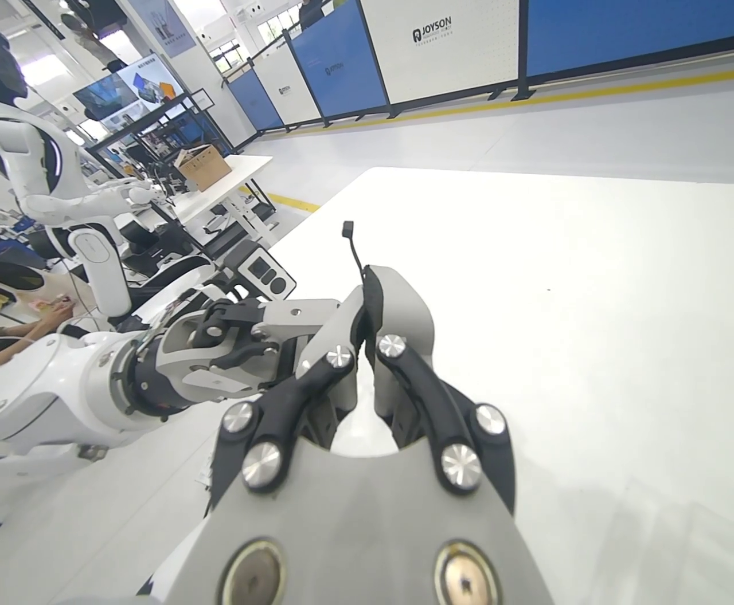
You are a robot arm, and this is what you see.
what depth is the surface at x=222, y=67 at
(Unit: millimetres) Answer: 3902 millimetres
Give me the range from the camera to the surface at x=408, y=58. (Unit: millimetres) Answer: 2314 millimetres
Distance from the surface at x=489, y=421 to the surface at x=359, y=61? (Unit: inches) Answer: 136.4 inches
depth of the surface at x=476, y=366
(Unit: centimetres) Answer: 27.8 centimetres
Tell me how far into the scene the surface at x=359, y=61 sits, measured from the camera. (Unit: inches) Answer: 103.3 inches
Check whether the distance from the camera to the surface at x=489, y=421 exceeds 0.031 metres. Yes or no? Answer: Yes
